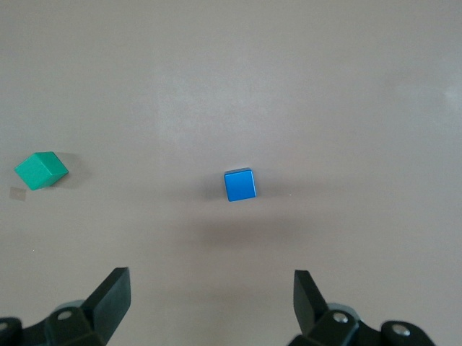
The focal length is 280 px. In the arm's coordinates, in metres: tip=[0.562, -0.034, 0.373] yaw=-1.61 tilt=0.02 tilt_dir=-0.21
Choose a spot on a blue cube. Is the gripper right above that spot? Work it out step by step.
Blue cube: pixel (240, 184)
Going straight down, the gripper lands at: (224, 186)
Error right in the picture ≈ 0.028 m
Error up in the picture ≈ 0.010 m
Picture right, in the arm's axes = (cos(yaw), sin(yaw)) = (cos(-1.61), sin(-1.61)) = (-0.039, -0.999)
Picture up, in the arm's axes = (-sin(yaw), cos(yaw)) = (0.999, -0.039)
Move = error right * picture right + error up * picture up = 0.028 * (-0.039, -0.999) + 0.010 * (0.999, -0.039) = (0.009, -0.028) m
Target = tip + move = (0.562, -0.034) + (0.009, -0.028) = (0.571, -0.062) m
Distance to move = sqrt(0.009^2 + (-0.028)^2) = 0.029 m
Lined up (within 0.02 m)? 0.029 >= 0.02, so no
